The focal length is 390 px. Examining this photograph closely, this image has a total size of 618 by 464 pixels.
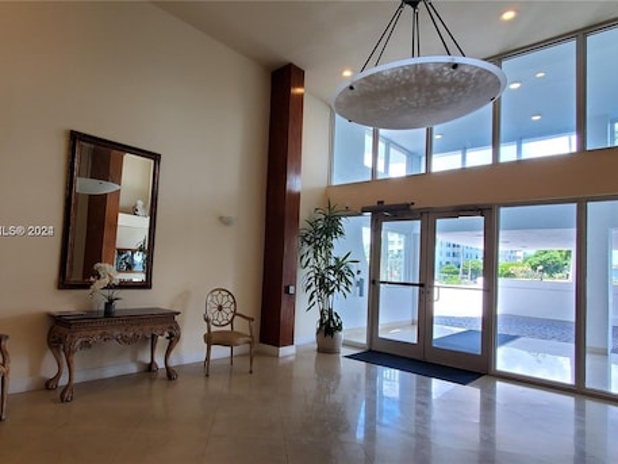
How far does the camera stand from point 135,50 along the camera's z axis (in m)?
4.59

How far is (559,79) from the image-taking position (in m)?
4.87

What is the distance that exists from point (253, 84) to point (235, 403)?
447 centimetres

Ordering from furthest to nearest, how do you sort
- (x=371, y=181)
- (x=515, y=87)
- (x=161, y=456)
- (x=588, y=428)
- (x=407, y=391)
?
(x=371, y=181) → (x=515, y=87) → (x=407, y=391) → (x=588, y=428) → (x=161, y=456)

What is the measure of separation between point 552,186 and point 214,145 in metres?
4.32

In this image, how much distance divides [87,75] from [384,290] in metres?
4.84

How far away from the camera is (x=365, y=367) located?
5.14 metres

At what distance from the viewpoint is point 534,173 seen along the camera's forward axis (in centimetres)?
473

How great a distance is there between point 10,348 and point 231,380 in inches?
83.8

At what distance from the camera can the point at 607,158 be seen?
4.25 m

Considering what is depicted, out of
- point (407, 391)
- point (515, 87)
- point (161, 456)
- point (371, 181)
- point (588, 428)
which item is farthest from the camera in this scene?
point (371, 181)

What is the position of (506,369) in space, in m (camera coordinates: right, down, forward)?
(2.49, 1.74, 4.87)

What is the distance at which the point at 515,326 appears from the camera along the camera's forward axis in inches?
195

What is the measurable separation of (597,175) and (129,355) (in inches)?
223

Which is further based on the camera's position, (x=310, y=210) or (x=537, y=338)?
(x=310, y=210)

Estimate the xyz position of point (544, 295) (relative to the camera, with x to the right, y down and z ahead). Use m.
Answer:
(2.87, 0.78, 4.71)

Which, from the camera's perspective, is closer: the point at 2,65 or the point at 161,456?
the point at 161,456

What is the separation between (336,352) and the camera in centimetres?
589

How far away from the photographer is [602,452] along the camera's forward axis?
2.89 m

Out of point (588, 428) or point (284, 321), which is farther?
point (284, 321)

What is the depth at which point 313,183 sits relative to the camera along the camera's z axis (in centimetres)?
671

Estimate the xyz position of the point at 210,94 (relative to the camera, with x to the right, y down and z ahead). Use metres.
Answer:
(-1.35, -1.89, 5.36)

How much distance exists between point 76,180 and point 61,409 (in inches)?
86.4
